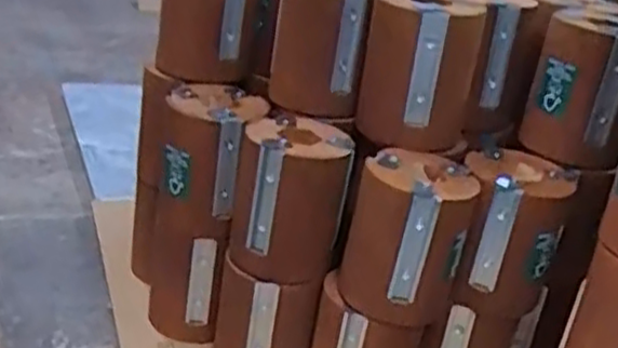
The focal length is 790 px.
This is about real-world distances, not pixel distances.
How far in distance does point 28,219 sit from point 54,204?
5.1 centimetres

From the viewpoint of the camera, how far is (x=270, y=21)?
0.657 meters

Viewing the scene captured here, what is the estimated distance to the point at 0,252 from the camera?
0.747 m

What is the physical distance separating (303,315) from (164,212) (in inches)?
5.89

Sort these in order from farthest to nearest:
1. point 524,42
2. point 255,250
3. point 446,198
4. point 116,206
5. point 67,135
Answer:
point 67,135 > point 116,206 > point 524,42 > point 255,250 > point 446,198

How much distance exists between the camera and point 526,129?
628mm

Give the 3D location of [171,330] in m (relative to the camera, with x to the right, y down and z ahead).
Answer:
(-0.115, 0.130, 0.648)

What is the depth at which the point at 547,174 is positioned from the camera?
1.899 ft

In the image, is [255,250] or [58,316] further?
[58,316]

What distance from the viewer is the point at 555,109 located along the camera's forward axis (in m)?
0.601

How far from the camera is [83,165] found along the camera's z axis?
0.948 meters

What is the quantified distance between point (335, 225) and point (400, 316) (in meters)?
0.079

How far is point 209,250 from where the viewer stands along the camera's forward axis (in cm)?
61.5

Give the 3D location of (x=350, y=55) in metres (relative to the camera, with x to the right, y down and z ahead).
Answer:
(0.032, -0.091, 0.607)

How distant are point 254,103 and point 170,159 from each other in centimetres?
8.2

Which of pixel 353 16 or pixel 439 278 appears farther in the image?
pixel 353 16

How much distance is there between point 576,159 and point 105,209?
0.485 metres

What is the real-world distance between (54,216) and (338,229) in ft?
1.337

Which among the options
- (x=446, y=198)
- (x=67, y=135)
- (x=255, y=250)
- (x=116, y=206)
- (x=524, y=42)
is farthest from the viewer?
(x=67, y=135)

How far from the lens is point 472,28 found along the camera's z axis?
56.5cm

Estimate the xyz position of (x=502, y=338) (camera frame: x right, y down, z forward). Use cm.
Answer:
(14.6, 12.4, 59.3)

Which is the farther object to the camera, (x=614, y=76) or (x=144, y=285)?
(x=144, y=285)

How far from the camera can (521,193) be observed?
0.541m
